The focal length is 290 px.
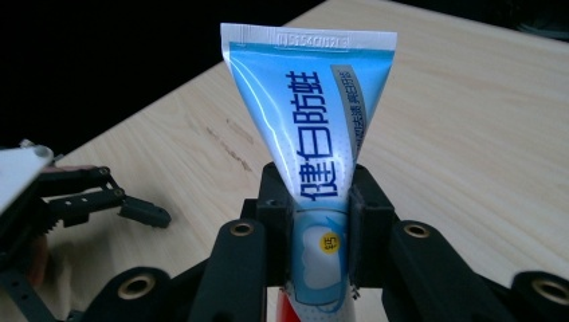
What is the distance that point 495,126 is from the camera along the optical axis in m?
0.257

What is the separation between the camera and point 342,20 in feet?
1.415

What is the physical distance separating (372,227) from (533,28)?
177.1 centimetres

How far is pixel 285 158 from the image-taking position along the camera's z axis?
83 mm

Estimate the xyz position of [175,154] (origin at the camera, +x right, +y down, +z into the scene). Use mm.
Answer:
(-121, -7, 324)

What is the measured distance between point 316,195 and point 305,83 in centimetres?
3.4

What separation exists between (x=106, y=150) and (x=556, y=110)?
468mm

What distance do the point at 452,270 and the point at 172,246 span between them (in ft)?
0.795

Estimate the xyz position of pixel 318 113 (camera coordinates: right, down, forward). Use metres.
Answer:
(0.010, -0.014, 0.086)

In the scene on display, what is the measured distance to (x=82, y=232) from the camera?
0.283 metres

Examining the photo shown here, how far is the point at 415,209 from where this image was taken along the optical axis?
0.739 feet

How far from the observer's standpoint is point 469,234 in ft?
0.674

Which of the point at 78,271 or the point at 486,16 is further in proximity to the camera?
the point at 486,16

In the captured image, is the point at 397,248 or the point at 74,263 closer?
the point at 397,248

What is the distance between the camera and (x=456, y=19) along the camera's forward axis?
37.2 centimetres

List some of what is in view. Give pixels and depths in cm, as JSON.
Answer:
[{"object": "tube", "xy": [321, 167], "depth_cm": 8.3}]

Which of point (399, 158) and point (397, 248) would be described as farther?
point (399, 158)

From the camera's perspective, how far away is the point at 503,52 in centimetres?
31.5
